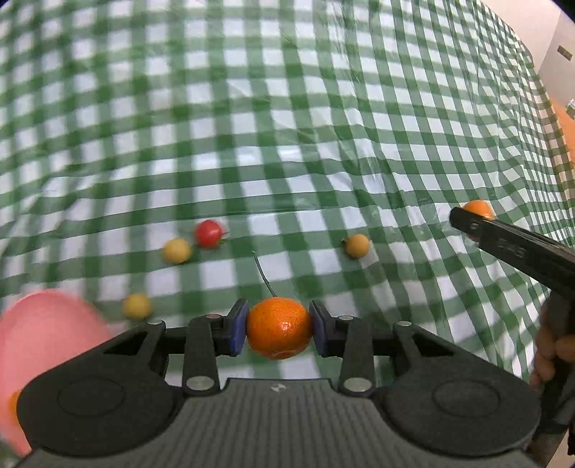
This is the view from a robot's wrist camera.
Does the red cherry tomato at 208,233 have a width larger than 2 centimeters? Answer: yep
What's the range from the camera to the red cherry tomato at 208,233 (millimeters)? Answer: 279
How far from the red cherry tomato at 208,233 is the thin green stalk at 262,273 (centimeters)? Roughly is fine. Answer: 7
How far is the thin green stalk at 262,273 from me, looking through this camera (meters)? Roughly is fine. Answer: 0.28
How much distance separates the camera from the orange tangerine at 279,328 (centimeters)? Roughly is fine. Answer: 12
